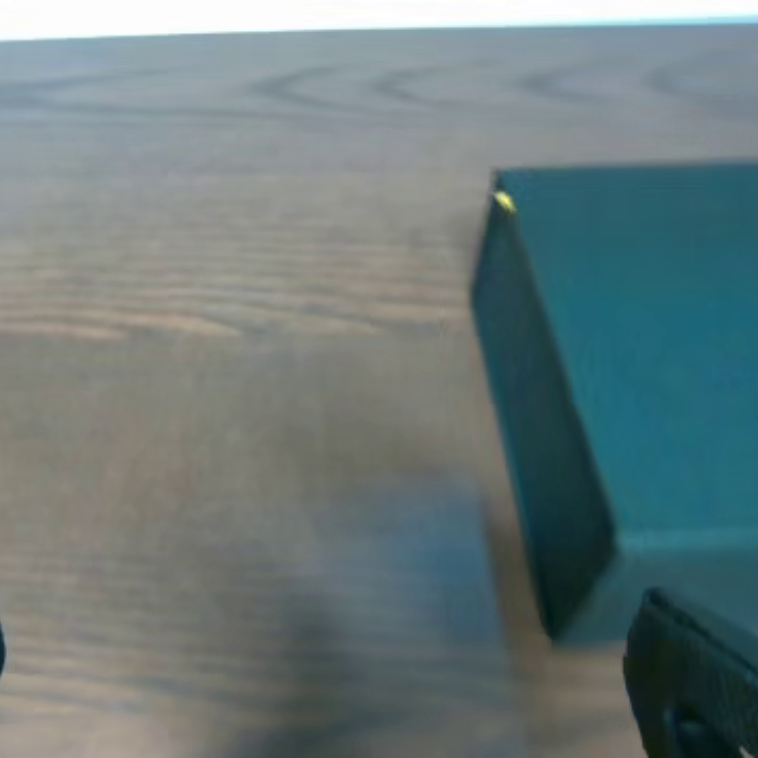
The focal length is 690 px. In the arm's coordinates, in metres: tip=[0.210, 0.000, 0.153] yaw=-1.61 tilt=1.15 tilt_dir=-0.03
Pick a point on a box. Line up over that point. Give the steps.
Box: at (727, 304)
Spot straight below the gripper: below the image
Gap right in the image ≈ 0.150 m
Gap up in the image ≈ 0.142 m
Image right, in the arm's axes = (cos(yaw), sin(yaw)) = (cos(-1.61), sin(-1.61)) = (-0.039, -0.999)
Image up, in the arm's axes = (-sin(yaw), cos(yaw)) = (0.999, -0.039)
Move = gap right × image right + gap up × image up = 0.150 × (-0.039, -0.999) + 0.142 × (0.999, -0.039) = (0.136, -0.155) m
Goal = tip + move = (0.210, 0.000) + (0.136, -0.155) = (0.346, -0.155) m
Length of the move = √(0.136² + (-0.155)²) = 0.206 m
Lined up before the move (within 0.02 m)? 0.206 ≥ 0.02, so no
